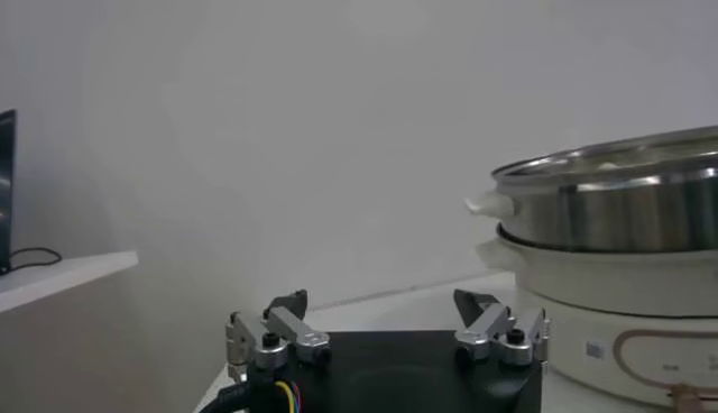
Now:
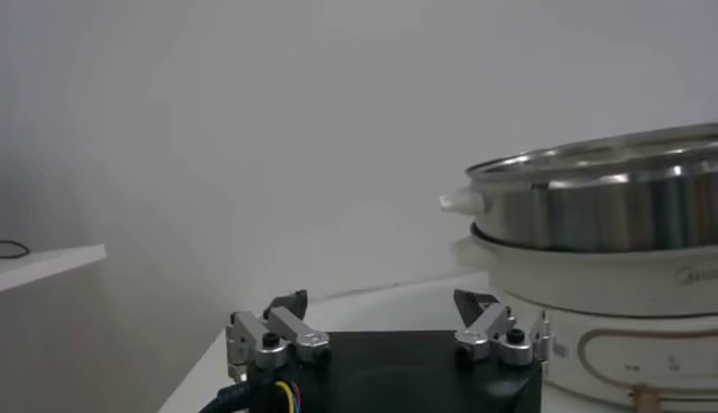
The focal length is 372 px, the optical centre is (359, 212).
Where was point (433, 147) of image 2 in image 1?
[452, 150]
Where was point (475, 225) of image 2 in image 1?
[501, 227]
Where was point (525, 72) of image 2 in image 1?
[543, 74]
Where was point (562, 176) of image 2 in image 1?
[591, 179]
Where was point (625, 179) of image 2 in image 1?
[657, 180]
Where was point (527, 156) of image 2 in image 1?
[552, 157]
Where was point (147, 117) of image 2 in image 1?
[171, 126]
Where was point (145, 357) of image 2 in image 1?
[170, 361]
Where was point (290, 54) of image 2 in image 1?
[309, 62]
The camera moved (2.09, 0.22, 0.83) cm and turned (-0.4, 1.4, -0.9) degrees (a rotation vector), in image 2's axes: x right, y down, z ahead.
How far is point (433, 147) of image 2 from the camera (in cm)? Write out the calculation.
In image 1: (452, 150)
Lens distortion: small
With the camera's turn undone = (452, 150) rotated by (0.4, -1.4, 0.9) degrees = (443, 149)
Parallax in x = 443 − 433 = 10 px
Pixels from centre = 443 − 359 = 84 px
Depth = (focal length × move right − pixels from centre × move ahead) / parallax = (372 × 2.09 − 84 × 0.83) / 10 = (777.48 − 69.72) / 10 = 707.76 / 10 = 70.8 cm
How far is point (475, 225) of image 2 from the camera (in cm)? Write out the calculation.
In image 1: (501, 227)
Lens distortion: small
With the camera's turn undone = (501, 227) rotated by (0.4, -1.4, 0.9) degrees = (490, 226)
Parallax in x = 490 − 475 = 15 px
Pixels from centre = 490 − 359 = 131 px
Depth = (focal length × move right − pixels from centre × move ahead) / parallax = (372 × 2.09 − 131 × 0.83) / 15 = (777.48 − 108.73) / 15 = 668.75 / 15 = 44.6 cm
